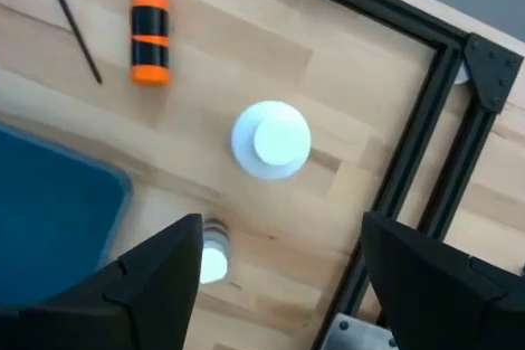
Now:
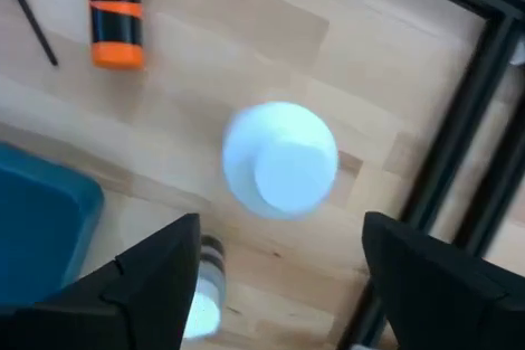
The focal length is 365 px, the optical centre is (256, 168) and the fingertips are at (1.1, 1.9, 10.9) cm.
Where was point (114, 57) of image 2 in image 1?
[147, 76]
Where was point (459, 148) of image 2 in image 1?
[417, 149]
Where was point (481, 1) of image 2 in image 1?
[429, 36]
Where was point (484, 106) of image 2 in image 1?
[436, 116]
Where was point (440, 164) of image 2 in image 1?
[403, 163]
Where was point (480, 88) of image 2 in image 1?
[432, 102]
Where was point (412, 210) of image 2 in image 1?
[382, 200]
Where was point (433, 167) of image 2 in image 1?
[398, 165]
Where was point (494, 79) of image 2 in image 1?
[442, 95]
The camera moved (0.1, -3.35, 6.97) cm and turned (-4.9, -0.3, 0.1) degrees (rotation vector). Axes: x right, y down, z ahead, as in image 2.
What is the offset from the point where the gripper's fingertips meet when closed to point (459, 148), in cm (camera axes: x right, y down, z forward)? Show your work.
Match in image 1: (417, 149)
Lens distortion: small
With the camera's turn undone = (417, 149) rotated by (4.9, 0.3, -0.1) degrees = (421, 117)
Parallax in x = 421 - 459 = -38 px
Pixels from centre = 421 - 256 = 165 px
Depth = (focal length · move right - pixels from centre · move ahead) / parallax = (365 · 0.1 - 165 · 6.97) / (-38) = (36.5 - 1150.05) / (-38) = -1113.55 / (-38) = 29.3 cm
Right of the camera ≈ 16.5 cm
Down from the camera ≈ -1.6 cm
From the fingertips = (right, down, depth) - fingertips = (16.5, -1.6, 29.3) - (1.1, 1.9, 10.9) = (15.4, -3.5, 18.4) cm
If I closed now, would that point be between the fingertips? no
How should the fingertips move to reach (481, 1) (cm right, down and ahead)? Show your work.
Match in image 1: (429, 36)
Lens distortion: small
With the camera's turn undone = (429, 36) rotated by (4.9, 0.3, -0.1) degrees = (437, -1)
Parallax in x = 437 - 481 = -44 px
Pixels from centre = 437 - 256 = 181 px
Depth = (focal length · move right - pixels from centre · move ahead) / parallax = (365 · 0.1 - 181 · 6.97) / (-44) = (36.5 - 1261.57) / (-44) = -1225.07 / (-44) = 27.8 cm
Right of the camera ≈ 17.5 cm
Down from the camera ≈ -12.8 cm
From the fingertips = (right, down, depth) - fingertips = (17.5, -12.8, 27.8) - (1.1, 1.9, 10.9) = (16.4, -14.7, 16.9) cm
If I closed now, would that point be between the fingertips? no
